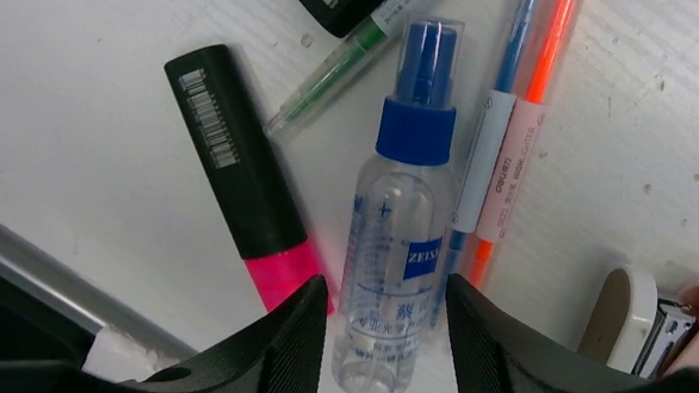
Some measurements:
<question>How long is a straight line from the fingertips to the pink highlighter?</question>
<answer>60 mm</answer>
<question>Which is nearer the fingertip pads, the green pen or the metal rail?</question>
<answer>The green pen</answer>
